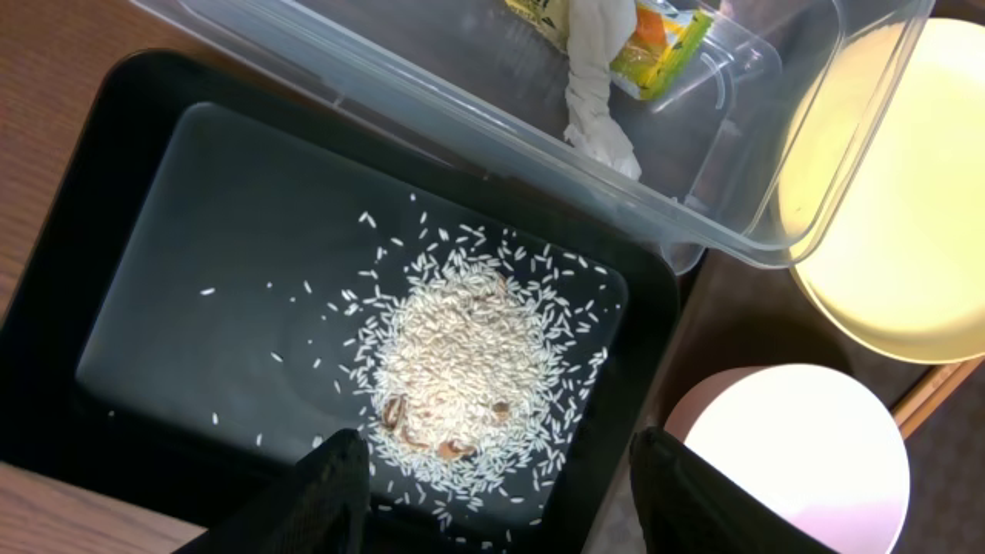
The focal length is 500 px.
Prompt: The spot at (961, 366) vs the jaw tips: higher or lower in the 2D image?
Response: higher

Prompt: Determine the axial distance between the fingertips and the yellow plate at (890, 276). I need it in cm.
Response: 18.7

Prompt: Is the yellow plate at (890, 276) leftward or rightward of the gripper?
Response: right

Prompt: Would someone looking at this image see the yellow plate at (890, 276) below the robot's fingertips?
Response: no

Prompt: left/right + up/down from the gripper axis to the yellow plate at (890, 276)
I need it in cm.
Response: right by 22.7, down by 5.2

